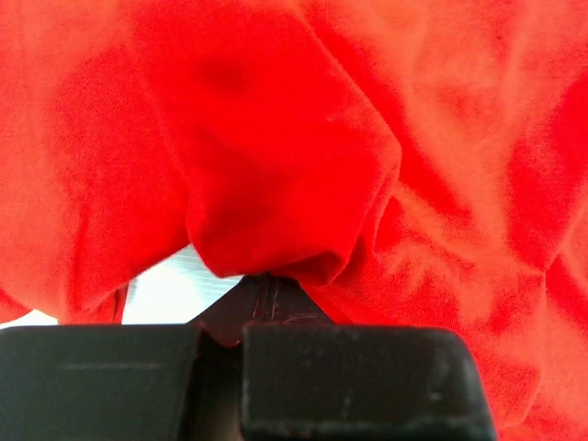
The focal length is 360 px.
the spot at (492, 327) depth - 5.4 inches
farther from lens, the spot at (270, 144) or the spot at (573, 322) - The spot at (573, 322)
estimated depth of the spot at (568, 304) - 5.7 inches
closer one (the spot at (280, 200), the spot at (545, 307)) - The spot at (280, 200)
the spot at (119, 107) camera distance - 4.5 inches
